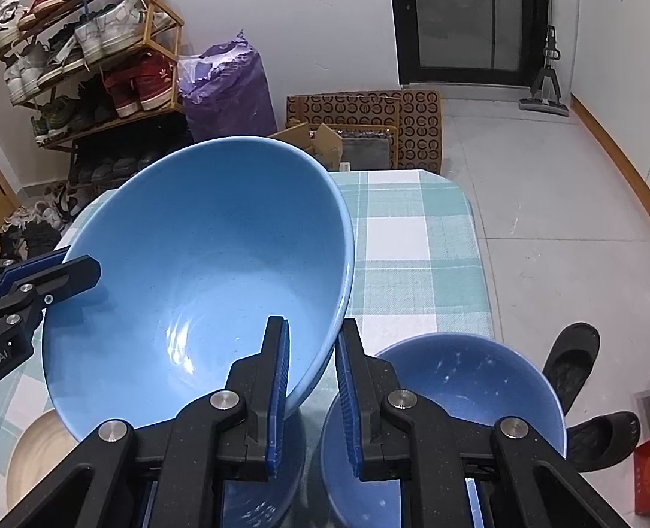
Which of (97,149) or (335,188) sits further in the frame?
(97,149)

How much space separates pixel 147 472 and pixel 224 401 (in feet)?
0.08

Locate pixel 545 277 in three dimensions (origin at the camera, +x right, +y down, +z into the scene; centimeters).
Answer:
(61.3, 4.6, 89.2)

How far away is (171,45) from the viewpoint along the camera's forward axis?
923 mm

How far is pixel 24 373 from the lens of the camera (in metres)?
0.37

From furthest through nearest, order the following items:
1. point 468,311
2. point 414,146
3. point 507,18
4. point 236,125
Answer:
point 507,18
point 414,146
point 236,125
point 468,311

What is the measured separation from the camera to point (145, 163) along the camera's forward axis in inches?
41.78

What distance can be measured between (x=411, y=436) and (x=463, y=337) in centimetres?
21.2

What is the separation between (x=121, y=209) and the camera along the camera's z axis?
0.628ft

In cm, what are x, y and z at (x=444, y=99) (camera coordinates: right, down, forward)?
(60.4, -80.4, 162.9)

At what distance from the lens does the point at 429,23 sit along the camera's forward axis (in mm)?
1388

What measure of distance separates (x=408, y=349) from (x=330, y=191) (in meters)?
0.16

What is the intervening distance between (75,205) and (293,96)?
1058 millimetres

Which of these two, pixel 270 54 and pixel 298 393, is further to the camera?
pixel 270 54

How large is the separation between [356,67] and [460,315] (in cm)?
92.8

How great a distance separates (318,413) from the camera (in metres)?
0.32

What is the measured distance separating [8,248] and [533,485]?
1833 millimetres

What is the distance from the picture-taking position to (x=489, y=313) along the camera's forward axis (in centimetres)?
36.3

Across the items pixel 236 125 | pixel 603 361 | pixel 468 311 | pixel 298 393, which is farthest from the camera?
pixel 236 125

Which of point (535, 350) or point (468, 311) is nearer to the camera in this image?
point (468, 311)

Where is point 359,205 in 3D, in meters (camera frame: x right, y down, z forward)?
(0.048, -0.080, 0.503)

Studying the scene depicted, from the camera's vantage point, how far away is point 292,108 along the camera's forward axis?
109.2cm

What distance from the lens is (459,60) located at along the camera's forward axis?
1507 mm
